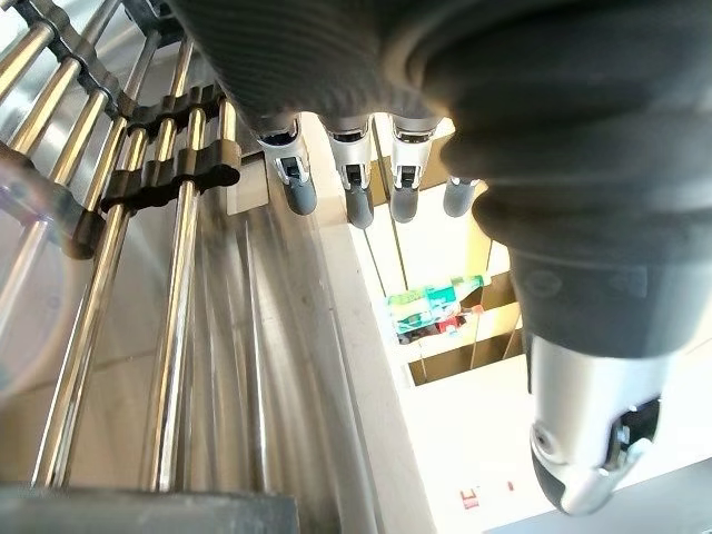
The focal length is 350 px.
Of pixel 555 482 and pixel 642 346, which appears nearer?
pixel 642 346

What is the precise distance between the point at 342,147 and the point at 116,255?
5.52 inches

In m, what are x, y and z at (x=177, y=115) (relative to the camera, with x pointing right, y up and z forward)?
(-0.135, 0.125, 0.254)

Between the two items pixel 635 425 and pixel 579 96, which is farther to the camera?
pixel 635 425

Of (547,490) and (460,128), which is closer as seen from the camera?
(460,128)

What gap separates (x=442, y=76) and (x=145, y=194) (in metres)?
0.21

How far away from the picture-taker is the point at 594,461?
8.0 cm

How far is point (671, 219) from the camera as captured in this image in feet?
0.17

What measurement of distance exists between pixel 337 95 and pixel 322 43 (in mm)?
15

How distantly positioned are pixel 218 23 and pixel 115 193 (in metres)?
0.19

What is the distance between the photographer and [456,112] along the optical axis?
6.0 centimetres

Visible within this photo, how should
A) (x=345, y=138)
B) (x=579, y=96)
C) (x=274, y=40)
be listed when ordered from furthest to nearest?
(x=345, y=138) → (x=274, y=40) → (x=579, y=96)

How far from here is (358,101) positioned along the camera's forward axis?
8.3 cm

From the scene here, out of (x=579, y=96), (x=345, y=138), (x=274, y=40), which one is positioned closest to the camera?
(x=579, y=96)

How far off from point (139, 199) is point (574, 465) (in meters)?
0.25

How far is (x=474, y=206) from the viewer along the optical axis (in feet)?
0.24

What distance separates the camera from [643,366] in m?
0.07

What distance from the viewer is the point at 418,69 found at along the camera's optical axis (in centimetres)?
6.1

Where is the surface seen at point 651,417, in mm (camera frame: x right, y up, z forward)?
(60, -27, 73)

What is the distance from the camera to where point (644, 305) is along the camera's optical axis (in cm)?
5.8

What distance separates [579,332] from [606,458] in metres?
0.04

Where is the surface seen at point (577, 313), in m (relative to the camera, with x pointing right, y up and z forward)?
(0.039, -0.005, 0.064)

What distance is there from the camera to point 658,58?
42mm
